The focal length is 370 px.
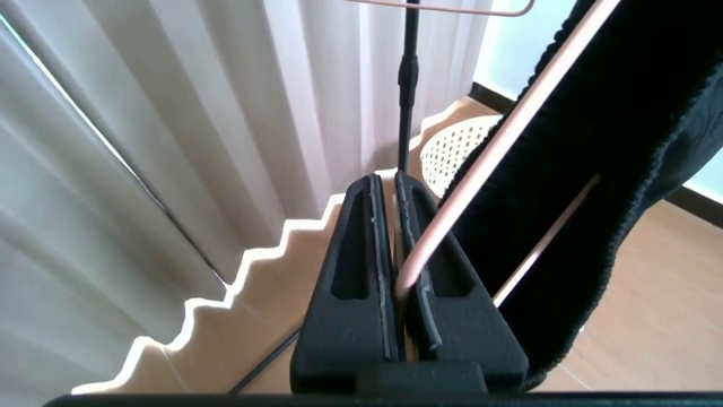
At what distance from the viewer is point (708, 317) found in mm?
1128

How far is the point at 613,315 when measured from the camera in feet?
3.791

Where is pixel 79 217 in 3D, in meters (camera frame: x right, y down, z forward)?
(-0.575, 0.023, 0.748)

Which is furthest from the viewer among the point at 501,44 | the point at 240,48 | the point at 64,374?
the point at 501,44

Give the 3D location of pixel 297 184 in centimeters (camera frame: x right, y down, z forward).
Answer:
(-18.6, -6.6, 113.5)

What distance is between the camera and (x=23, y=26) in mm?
531

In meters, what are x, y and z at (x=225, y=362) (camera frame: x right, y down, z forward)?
(-0.419, 0.494, 1.152)

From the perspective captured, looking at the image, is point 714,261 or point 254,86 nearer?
point 254,86

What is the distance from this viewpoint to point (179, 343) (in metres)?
1.197

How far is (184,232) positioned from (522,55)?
1.403m

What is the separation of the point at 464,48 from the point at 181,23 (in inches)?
35.28

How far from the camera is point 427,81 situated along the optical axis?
1.221m

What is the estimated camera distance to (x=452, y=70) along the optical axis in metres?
1.253

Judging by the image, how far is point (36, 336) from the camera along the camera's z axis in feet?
2.783

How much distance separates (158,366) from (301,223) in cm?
63.9

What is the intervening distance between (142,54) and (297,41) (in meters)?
0.326

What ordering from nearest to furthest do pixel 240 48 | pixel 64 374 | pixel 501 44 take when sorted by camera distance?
pixel 240 48 < pixel 64 374 < pixel 501 44

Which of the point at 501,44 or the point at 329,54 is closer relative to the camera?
the point at 329,54

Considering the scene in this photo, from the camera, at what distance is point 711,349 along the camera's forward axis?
1.070 meters

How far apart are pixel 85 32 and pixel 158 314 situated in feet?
2.617

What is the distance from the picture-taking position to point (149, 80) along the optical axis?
684 mm

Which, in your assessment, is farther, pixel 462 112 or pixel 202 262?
pixel 462 112

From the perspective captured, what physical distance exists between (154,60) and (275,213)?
0.579 metres
